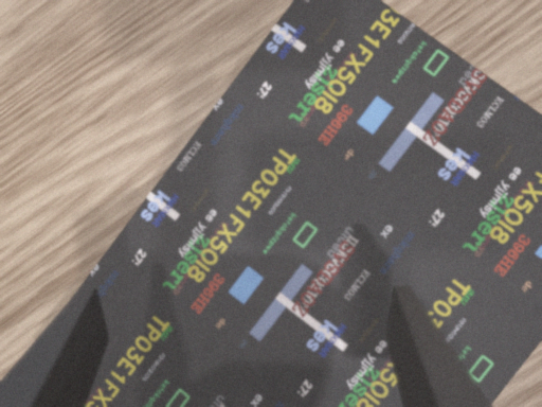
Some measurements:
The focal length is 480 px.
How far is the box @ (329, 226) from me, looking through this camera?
Approximately 16 cm.

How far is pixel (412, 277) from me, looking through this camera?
Approximately 15 cm.

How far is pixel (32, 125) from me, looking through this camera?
Approximately 20 cm.

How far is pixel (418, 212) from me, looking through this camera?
Approximately 15 cm.

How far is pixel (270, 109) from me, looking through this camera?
Approximately 16 cm.

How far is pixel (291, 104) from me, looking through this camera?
Approximately 16 cm.

